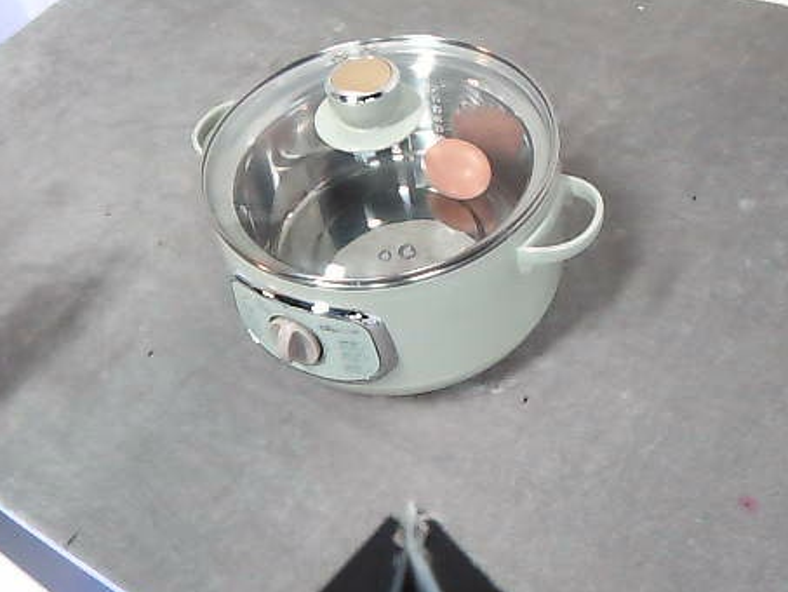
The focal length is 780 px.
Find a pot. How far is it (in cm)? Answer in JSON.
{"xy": [387, 188], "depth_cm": 62.7}
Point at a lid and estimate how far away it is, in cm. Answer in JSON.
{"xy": [308, 201], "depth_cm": 61.5}
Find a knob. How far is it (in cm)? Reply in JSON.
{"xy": [296, 345], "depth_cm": 50.8}
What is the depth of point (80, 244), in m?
0.70
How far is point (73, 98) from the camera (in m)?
0.82
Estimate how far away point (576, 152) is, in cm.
68.3
